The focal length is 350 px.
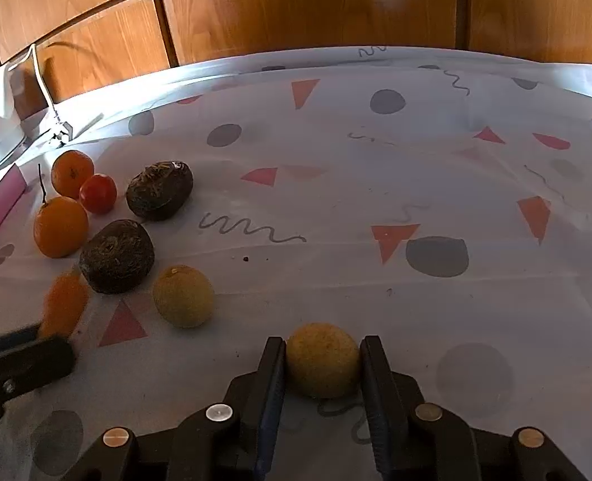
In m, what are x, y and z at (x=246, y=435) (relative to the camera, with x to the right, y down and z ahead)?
(-0.012, 0.045, 0.071)

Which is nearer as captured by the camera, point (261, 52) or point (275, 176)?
point (275, 176)

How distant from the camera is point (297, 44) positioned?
1.290 feet

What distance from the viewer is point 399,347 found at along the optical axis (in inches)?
4.74

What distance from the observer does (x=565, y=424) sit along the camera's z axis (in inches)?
3.19

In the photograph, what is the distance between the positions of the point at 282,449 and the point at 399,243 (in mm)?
107

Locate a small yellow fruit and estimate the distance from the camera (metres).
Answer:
[323, 367], 0.103 metres

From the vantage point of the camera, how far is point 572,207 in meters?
0.163

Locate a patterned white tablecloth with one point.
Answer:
(442, 178)

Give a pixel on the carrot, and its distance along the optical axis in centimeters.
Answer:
(64,304), 13.5 centimeters

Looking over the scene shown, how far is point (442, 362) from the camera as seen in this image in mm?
112

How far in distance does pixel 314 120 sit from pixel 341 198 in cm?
10.6

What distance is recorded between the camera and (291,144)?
0.249 m

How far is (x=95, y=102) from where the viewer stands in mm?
425

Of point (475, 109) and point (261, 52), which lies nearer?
point (475, 109)

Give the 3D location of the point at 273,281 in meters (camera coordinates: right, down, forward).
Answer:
(-0.010, 0.018, 0.153)

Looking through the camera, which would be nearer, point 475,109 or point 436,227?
point 436,227

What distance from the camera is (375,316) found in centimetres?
13.2

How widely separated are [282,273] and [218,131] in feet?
0.585

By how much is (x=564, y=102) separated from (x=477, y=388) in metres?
0.297
